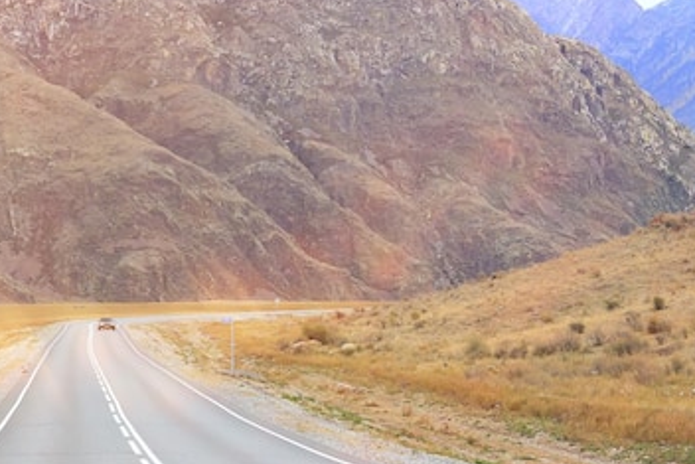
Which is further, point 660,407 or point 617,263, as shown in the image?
point 617,263

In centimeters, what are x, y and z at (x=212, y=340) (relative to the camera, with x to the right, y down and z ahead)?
(-911, 730, 6474)

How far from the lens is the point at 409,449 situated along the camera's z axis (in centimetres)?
2078

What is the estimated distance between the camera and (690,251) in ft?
156

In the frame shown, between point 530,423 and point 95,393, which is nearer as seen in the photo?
point 530,423

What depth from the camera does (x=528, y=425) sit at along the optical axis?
80.6ft

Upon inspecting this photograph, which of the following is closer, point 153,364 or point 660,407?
point 660,407

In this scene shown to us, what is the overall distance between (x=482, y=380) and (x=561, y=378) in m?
2.91

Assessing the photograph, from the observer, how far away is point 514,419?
25.5 m

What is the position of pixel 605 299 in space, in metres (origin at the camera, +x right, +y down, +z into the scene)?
(11.32, 2.95, 43.41)

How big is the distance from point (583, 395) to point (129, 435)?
12633 mm

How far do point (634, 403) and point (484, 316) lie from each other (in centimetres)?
2259

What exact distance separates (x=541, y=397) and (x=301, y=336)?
3018cm

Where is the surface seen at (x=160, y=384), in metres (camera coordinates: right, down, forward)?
(-7.09, 5.77, 36.49)

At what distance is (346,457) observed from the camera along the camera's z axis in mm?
18679

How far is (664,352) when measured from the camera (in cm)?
3042

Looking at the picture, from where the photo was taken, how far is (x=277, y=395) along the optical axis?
33000 mm

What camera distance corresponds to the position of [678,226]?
54612 millimetres

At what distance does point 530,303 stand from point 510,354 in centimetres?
1114

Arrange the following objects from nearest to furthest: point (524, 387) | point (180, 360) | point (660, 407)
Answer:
point (660, 407), point (524, 387), point (180, 360)

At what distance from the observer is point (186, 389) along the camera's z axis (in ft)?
113

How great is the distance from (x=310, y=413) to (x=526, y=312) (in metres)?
19.7

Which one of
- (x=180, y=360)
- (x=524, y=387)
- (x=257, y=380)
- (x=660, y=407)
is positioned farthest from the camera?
(x=180, y=360)
